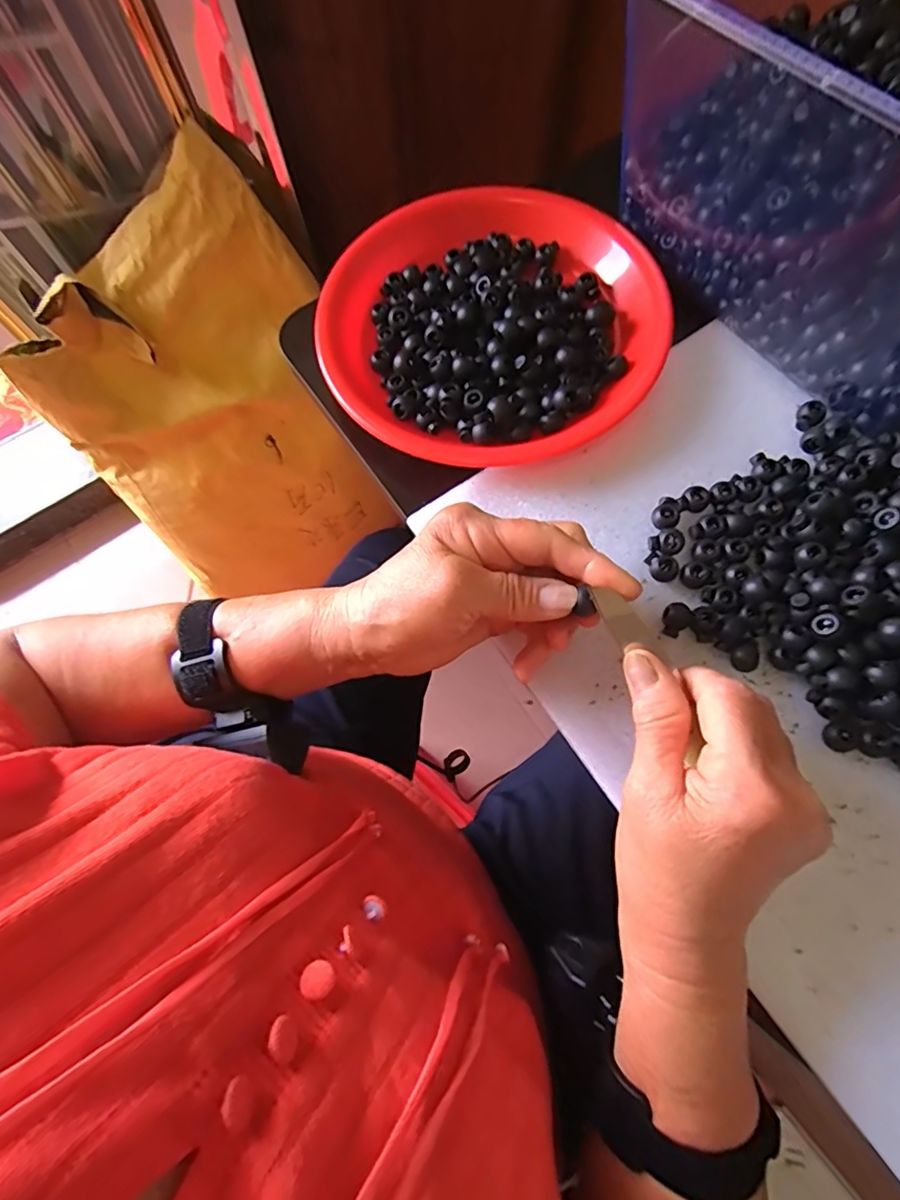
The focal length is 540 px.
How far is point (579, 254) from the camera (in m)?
0.36
